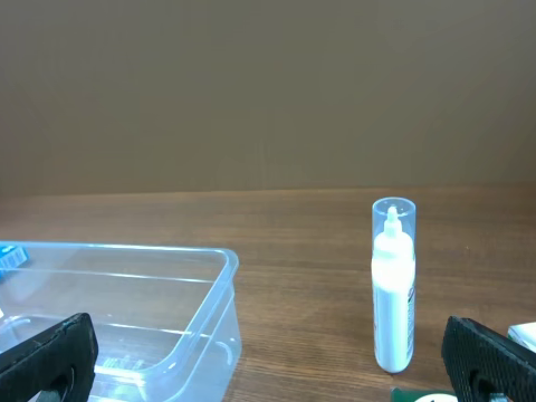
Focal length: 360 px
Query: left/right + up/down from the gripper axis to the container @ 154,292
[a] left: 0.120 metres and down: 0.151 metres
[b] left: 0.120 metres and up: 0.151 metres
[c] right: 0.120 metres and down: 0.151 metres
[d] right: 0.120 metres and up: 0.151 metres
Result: [a] left: 0.120 metres and down: 0.151 metres
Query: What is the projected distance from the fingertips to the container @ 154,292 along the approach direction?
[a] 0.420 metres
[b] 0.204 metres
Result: [b] 0.204 metres
